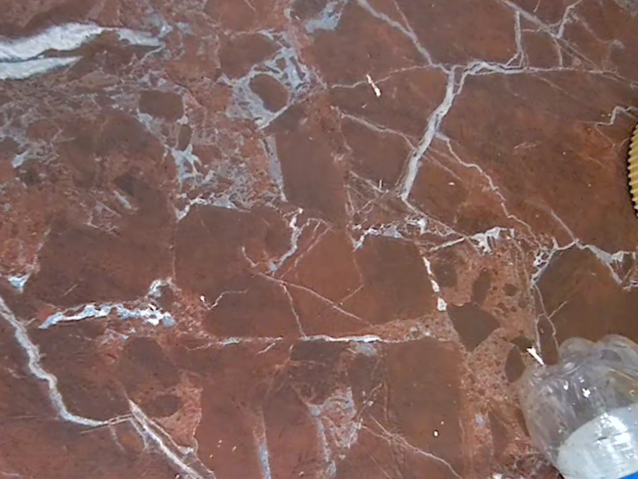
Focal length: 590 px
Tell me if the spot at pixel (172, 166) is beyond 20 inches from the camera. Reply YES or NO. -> NO
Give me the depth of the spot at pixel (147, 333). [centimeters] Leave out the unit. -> 25.0
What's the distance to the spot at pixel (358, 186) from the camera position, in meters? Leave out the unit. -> 0.312
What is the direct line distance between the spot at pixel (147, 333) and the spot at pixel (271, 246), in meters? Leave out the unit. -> 0.071
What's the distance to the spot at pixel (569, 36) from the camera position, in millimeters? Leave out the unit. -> 399
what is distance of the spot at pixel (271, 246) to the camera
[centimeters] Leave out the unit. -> 28.5
